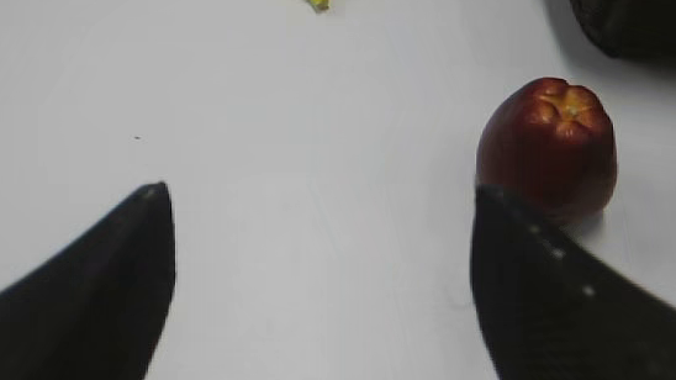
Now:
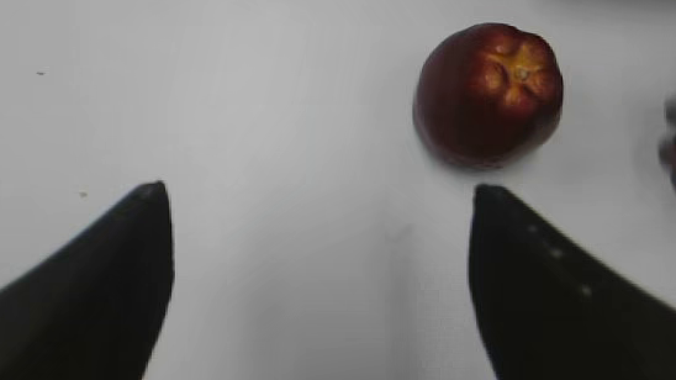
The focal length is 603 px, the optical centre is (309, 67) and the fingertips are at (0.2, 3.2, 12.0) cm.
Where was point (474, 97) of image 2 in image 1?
[529, 131]
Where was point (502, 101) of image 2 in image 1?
[555, 131]
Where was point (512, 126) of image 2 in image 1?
[568, 161]
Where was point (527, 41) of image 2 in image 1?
[573, 88]
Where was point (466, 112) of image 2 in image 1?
[523, 148]
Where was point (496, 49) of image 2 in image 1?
[546, 92]
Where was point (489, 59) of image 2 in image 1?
[540, 99]
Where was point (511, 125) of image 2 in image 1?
[566, 158]
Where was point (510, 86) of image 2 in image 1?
[561, 120]
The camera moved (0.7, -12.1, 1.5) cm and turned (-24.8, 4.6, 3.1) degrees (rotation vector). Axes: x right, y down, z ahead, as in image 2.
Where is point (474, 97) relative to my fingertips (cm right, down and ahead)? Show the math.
Same point in image 1: (529, 131)
Lens distortion: small
Without the rotation = (529, 131) rotated by (24.8, -4.6, -3.1) degrees = (481, -147)
Parallax in y = -147 - 97 = -244 px
Pixels from centre = -147 - 67 = -214 px
Depth = (focal length · move down - pixels from centre · move ahead) / parallax = (603 · (-12.1) - (-214) · 1.5) / (-244) = (-7296.3 - (-321)) / (-244) = -6975.3 / (-244) = 28.6 cm
Right of the camera = (x - centre x) · depth / focal length = (474 - 309) · 28.6 / 603 = 7.8 cm
Down from the camera = (y - centre y) · depth / focal length = (97 - 67) · 28.6 / 603 = 1.4 cm
From the fingertips = (right, down, depth) - fingertips = (7.8, 1.4, 28.6) - (0.2, 3.2, 12.0) = (7.6, -1.8, 16.6) cm
Would closing now pinch that exact spot? no
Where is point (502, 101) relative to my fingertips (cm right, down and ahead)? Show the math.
Same point in image 1: (555, 131)
Lens distortion: small
Without the rotation = (555, 131) rotated by (24.8, -4.6, -3.1) degrees = (507, -148)
Parallax in y = -148 - 101 = -249 px
Pixels from centre = -148 - 67 = -215 px
Depth = (focal length · move down - pixels from centre · move ahead) / parallax = (603 · (-12.1) - (-215) · 1.5) / (-249) = (-7296.3 - (-322.5)) / (-249) = -6973.8 / (-249) = 28.0 cm
Right of the camera = (x - centre x) · depth / focal length = (502 - 309) · 28.0 / 603 = 9.0 cm
Down from the camera = (y - centre y) · depth / focal length = (101 - 67) · 28.0 / 603 = 1.6 cm
From the fingertips = (right, down, depth) - fingertips = (9.0, 1.6, 28.0) - (0.2, 3.2, 12.0) = (8.8, -1.6, 16.0) cm
Would closing now pinch that exact spot? no
